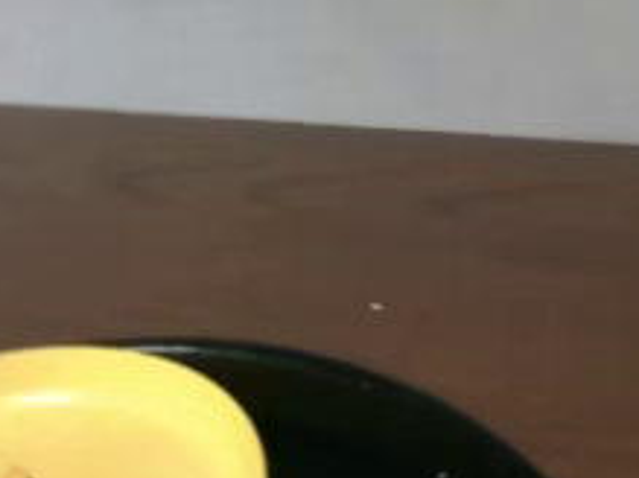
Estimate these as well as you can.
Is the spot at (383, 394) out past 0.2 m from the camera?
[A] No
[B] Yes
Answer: B
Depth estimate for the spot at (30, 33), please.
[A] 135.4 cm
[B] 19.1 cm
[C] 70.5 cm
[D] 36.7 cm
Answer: C
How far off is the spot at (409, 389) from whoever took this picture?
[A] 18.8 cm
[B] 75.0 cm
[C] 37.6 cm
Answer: C
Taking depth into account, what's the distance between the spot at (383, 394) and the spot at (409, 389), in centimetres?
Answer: 1.1 cm
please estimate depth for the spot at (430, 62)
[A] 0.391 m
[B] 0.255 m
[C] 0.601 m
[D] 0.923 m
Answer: C
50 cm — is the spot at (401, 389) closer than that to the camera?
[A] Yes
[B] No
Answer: A
